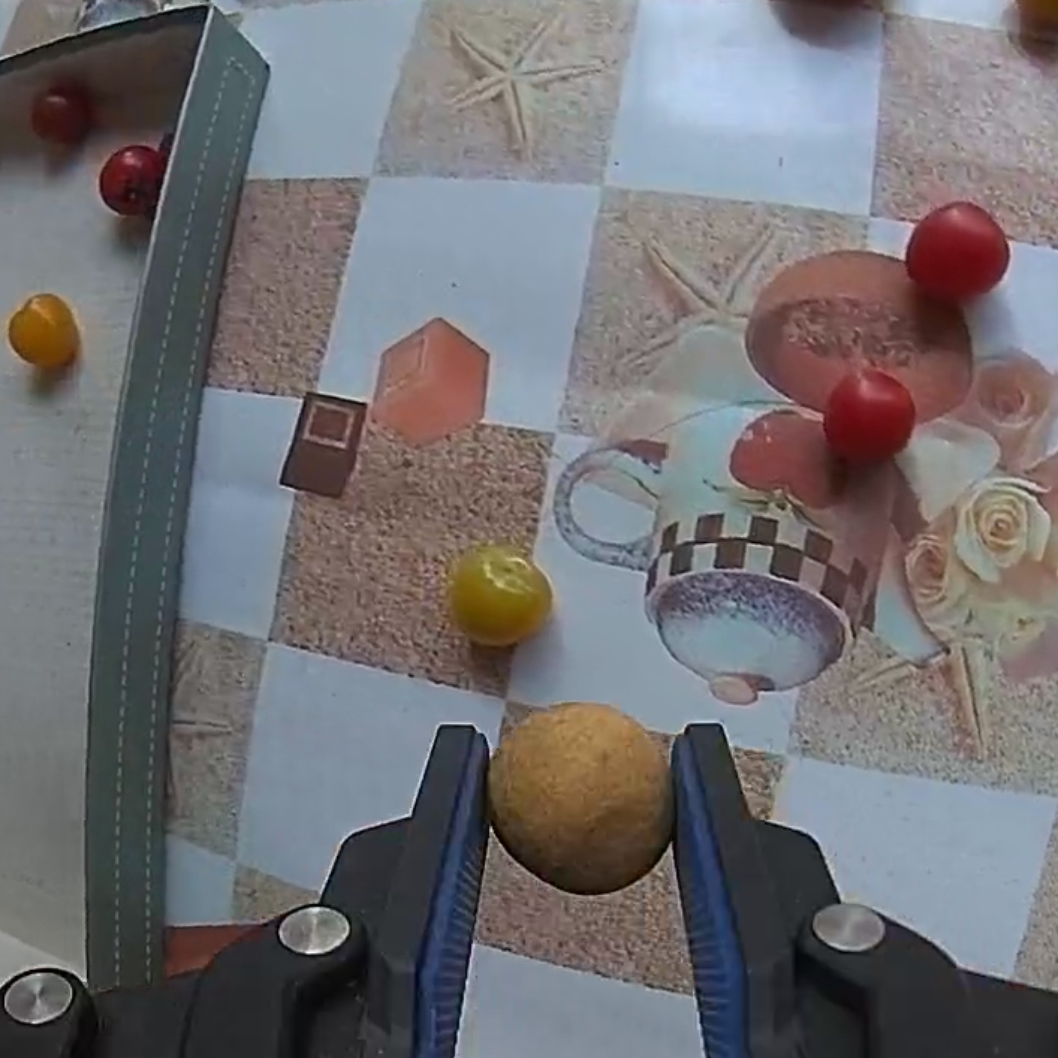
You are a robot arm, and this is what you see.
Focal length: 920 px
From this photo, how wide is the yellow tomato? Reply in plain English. About 23 mm.
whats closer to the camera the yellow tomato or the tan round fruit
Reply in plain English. The tan round fruit is closest.
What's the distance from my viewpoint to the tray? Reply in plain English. 221 mm from the camera.
